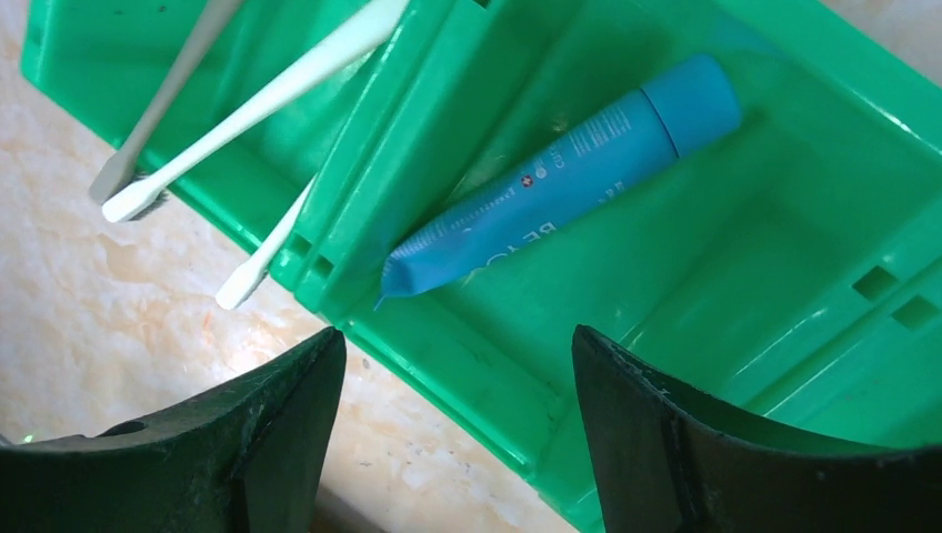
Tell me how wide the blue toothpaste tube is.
2.7 centimeters
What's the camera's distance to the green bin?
18.0 centimeters
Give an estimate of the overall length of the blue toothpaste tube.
13.6 centimeters
